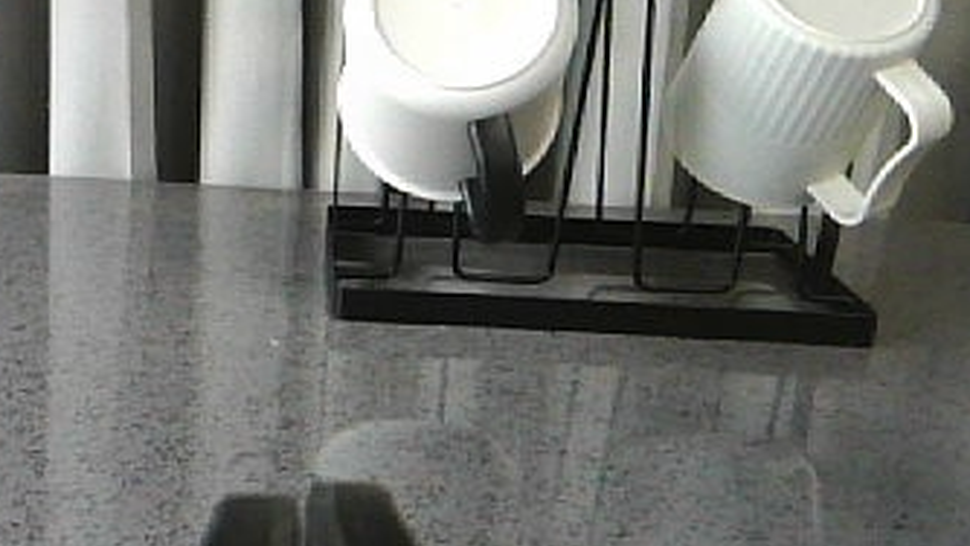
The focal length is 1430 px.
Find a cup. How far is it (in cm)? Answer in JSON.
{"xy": [823, 15], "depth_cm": 52.6}
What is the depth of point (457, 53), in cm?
51.4
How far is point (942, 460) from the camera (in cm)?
48.9
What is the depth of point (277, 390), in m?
0.51
